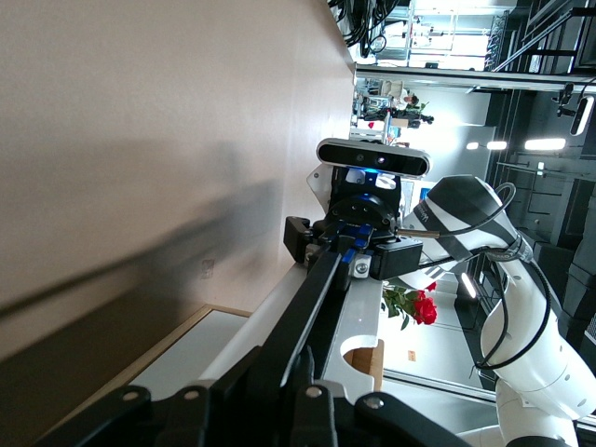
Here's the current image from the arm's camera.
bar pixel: <317, 290>
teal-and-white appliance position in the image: Not visible.
